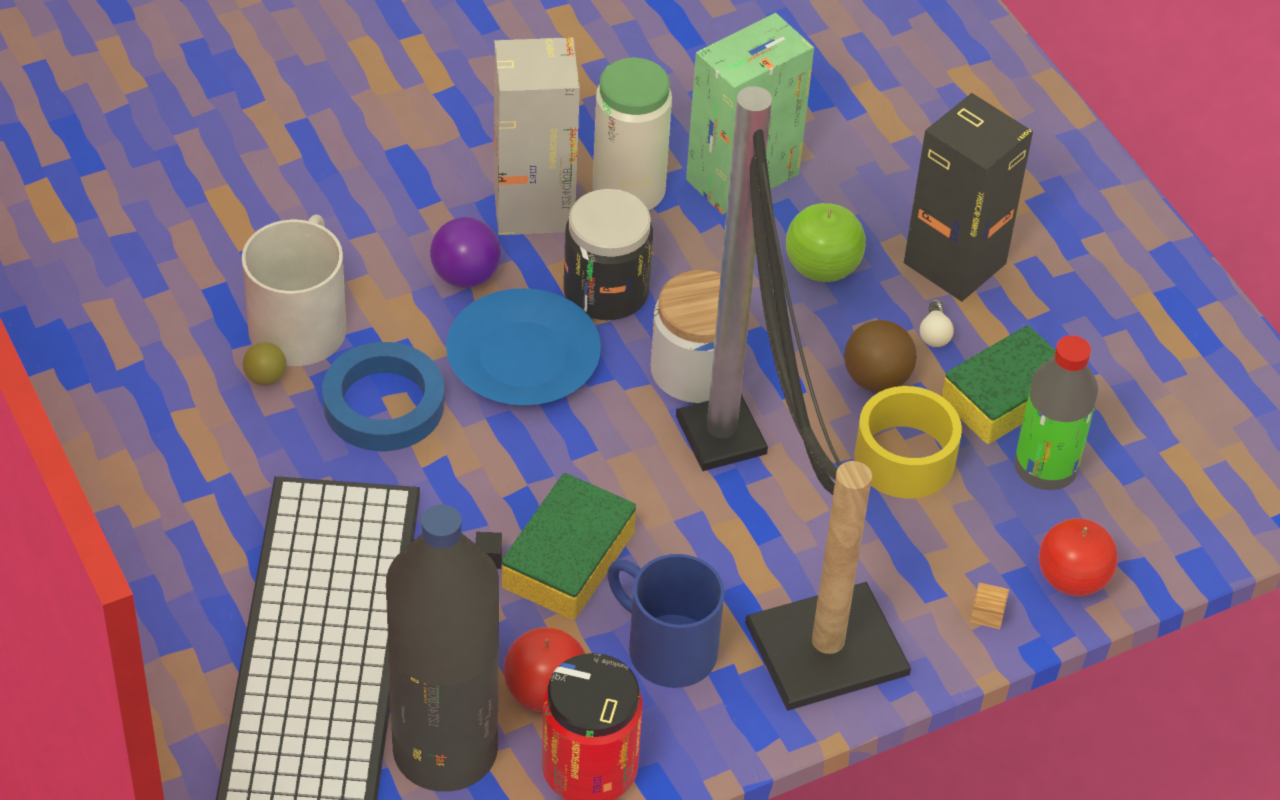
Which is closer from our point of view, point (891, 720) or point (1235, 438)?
point (891, 720)

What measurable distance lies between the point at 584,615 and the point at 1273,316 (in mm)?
1509

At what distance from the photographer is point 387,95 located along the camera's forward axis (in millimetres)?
2954

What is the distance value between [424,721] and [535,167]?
24.96 inches

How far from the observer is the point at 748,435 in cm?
267.2

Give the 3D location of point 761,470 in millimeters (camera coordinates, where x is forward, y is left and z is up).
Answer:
(2666, -110, -64)

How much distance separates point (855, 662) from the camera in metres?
2.516

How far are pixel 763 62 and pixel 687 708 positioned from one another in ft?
2.093

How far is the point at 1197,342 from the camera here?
9.143 feet

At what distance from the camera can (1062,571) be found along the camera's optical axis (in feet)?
8.368

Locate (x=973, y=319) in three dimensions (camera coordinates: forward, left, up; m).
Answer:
(2.794, -0.316, 0.076)

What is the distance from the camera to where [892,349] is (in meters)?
2.683

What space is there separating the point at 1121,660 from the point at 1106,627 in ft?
2.815

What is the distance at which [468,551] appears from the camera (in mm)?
2249

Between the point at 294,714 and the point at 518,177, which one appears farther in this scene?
the point at 518,177

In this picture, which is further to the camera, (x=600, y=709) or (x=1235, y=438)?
(x=1235, y=438)

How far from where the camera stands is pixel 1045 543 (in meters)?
2.568
